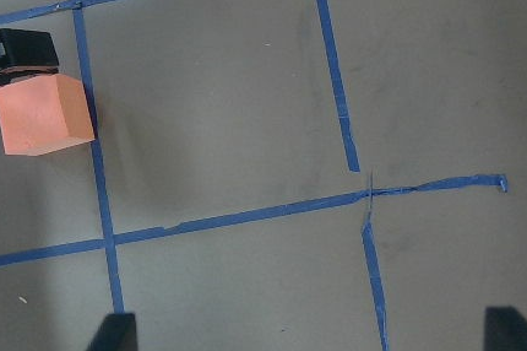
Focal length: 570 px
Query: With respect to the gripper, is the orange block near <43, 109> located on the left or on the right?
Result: left
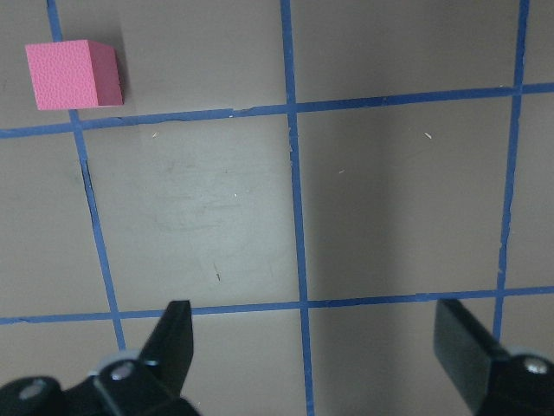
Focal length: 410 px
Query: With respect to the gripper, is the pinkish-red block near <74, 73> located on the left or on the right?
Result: left
